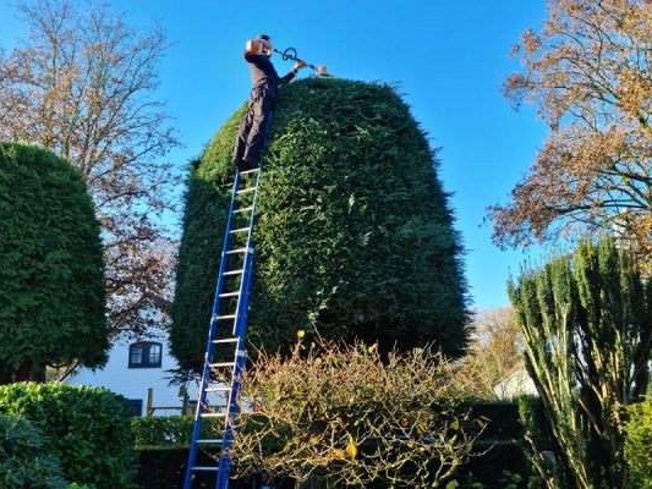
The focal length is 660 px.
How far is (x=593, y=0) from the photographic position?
14429 millimetres

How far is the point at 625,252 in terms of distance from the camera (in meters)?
6.37

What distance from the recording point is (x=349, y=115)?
765cm

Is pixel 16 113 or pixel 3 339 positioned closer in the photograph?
pixel 3 339

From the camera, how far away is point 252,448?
5625 mm

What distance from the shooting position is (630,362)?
19.5 ft

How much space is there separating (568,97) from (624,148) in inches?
78.6

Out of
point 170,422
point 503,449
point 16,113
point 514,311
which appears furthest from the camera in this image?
point 16,113

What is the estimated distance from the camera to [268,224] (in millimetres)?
7219

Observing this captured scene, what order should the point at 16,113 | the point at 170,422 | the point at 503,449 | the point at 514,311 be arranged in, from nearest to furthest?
the point at 514,311 < the point at 503,449 < the point at 170,422 < the point at 16,113

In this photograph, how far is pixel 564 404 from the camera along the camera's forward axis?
18.9 feet

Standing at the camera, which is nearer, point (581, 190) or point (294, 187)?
point (294, 187)

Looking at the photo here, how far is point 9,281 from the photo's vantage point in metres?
7.69

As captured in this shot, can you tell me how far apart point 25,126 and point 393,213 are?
10.0 m

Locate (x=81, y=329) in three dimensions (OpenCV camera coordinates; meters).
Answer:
(-2.99, 1.04, 8.08)

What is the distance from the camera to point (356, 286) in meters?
6.83

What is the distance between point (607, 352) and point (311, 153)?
3611 millimetres

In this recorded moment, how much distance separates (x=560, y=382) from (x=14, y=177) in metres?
6.61

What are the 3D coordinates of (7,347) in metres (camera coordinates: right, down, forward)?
(-3.64, 1.18, 7.56)

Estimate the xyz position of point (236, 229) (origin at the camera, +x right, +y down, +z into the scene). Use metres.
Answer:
(-1.02, -0.17, 7.52)

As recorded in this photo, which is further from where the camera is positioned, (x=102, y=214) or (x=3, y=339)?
(x=102, y=214)

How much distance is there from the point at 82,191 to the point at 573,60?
11.2 m

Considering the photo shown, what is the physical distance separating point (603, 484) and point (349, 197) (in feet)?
11.9
